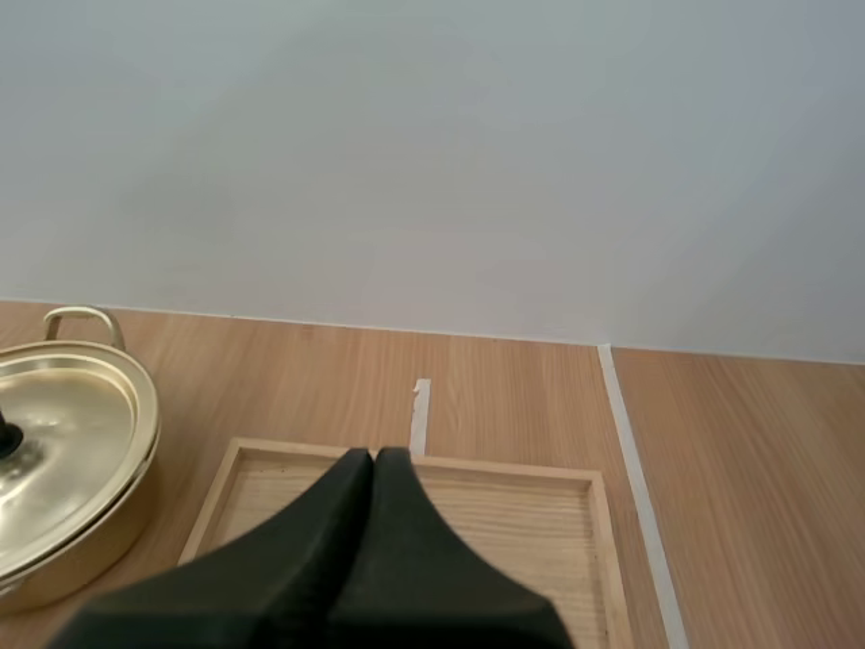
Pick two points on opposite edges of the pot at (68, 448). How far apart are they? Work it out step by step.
True size ≈ 18.2 cm
Opposite edges: (79, 307), (79, 590)
Apparent size = 590 - 307 = 283 px
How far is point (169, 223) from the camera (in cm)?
42.8
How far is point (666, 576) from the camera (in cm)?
33.4
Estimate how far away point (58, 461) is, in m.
0.29
